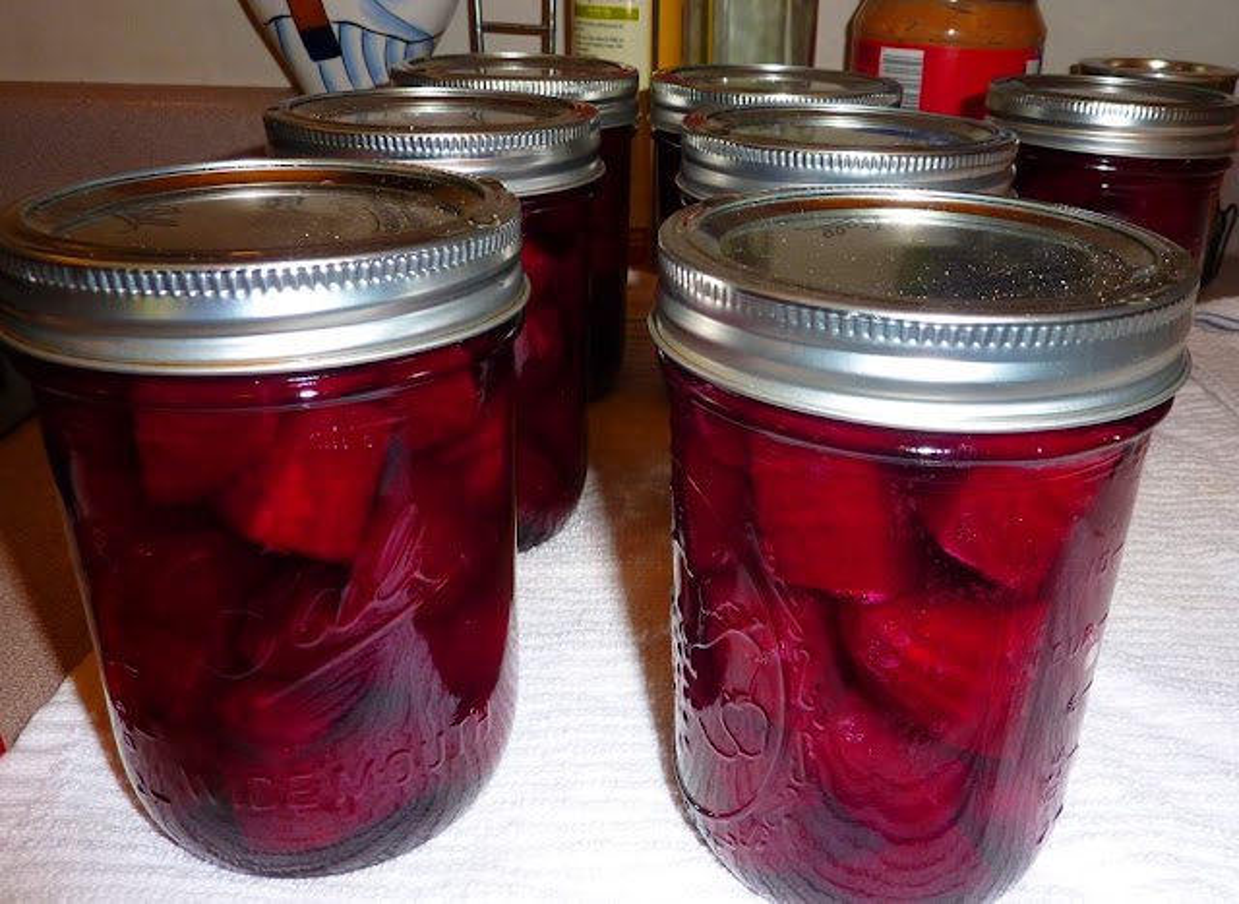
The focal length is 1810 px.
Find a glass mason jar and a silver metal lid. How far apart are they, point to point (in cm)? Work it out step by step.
Glass mason jar: at (546, 250), depth: about 45.7 cm
Silver metal lid: at (926, 308), depth: about 30.1 cm
Gap in the image plane: about 7.4 cm
Depth gap = 45.7 - 30.1 = 15.6 cm
Distance = sqrt(gap in the image plane^2 + depth gap^2) = sqrt(7.4^2 + 15.6^2) = 17.3 cm
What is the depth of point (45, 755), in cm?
38.9
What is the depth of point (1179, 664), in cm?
43.1
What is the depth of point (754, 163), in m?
0.433
